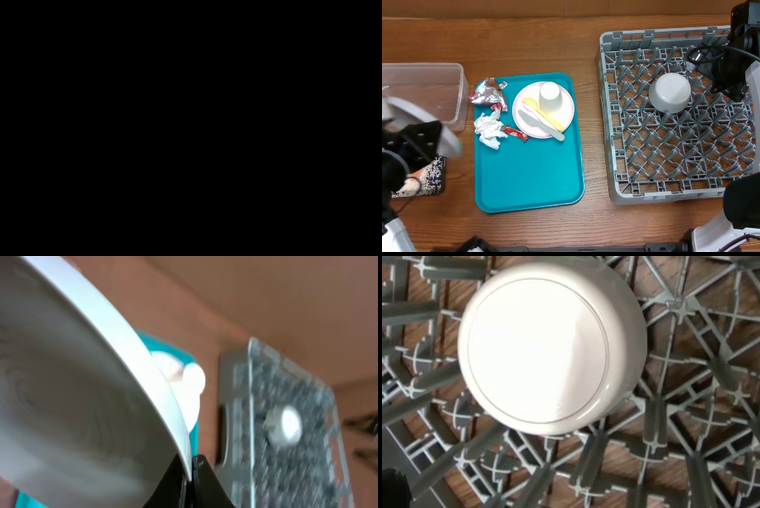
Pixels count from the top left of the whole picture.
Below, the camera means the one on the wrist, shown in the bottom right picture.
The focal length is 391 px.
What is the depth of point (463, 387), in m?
0.33
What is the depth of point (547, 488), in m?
0.31
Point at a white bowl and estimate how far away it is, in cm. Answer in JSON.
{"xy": [552, 350], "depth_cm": 21.6}
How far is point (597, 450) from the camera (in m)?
0.30
